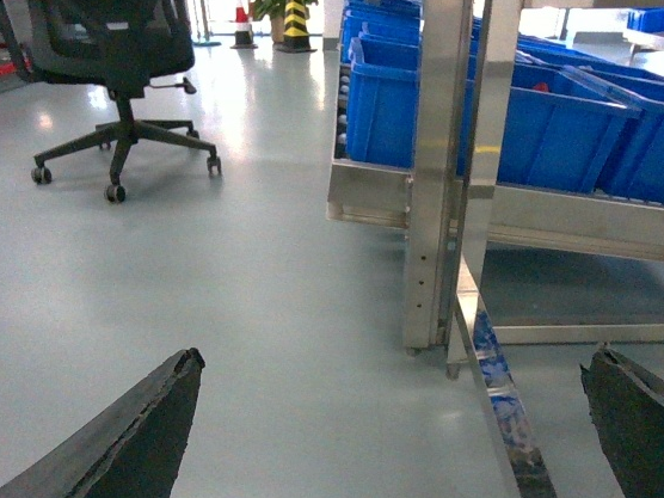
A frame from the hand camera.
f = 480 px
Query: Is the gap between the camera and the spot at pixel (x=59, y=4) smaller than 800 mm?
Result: No.
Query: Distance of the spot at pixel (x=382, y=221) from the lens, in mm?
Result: 850 mm.
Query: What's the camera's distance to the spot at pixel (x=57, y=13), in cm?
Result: 142.0 cm.
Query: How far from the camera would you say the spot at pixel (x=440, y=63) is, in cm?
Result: 65.1 cm.
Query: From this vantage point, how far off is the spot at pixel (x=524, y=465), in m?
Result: 0.480 m.
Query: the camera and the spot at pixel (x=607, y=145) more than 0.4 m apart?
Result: Yes.
